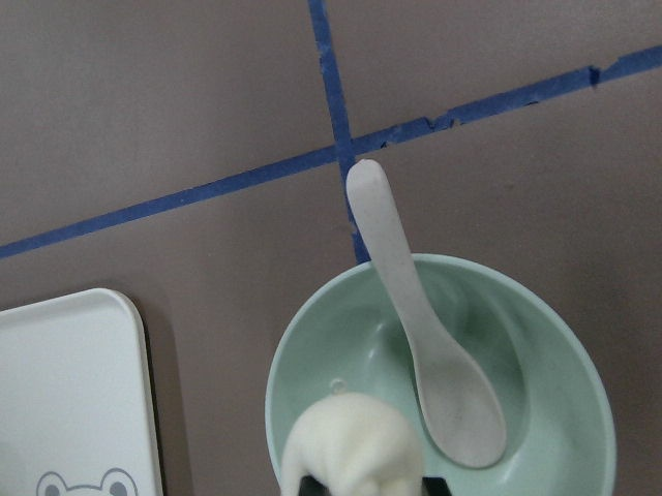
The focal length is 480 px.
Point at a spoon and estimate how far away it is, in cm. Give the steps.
Location: (465, 423)
Endpoints: (375, 162), (481, 467)
Apparent span = √((481 - 375)² + (467 - 162)²) = 323 px
Actual span ≈ 15.4 cm
Depth = focal length · actual span / apparent span = 480 · 15.4 / 323 = 22.9 cm
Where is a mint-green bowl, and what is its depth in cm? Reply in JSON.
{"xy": [345, 338], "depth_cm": 23.4}
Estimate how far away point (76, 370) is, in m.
0.33
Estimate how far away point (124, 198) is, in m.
0.32
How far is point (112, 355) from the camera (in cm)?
31.5
